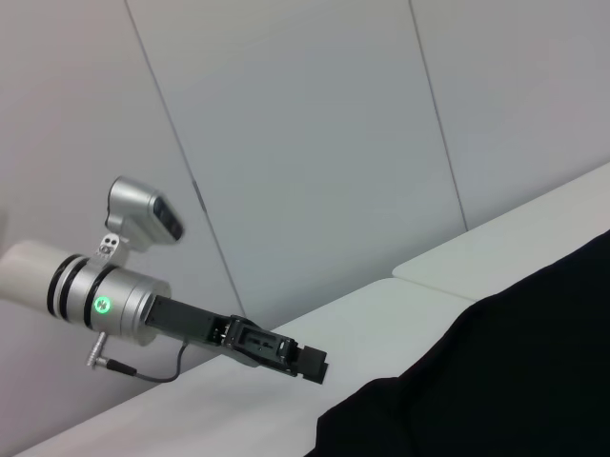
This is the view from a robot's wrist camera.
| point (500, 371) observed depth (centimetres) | 51.1 |
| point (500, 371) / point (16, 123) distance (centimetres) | 59.2 |
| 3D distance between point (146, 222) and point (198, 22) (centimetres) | 32.9 |
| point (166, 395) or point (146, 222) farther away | point (166, 395) |
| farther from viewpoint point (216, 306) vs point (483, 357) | point (216, 306) |
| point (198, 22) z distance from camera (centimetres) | 73.9 |
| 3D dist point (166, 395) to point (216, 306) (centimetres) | 15.0 |
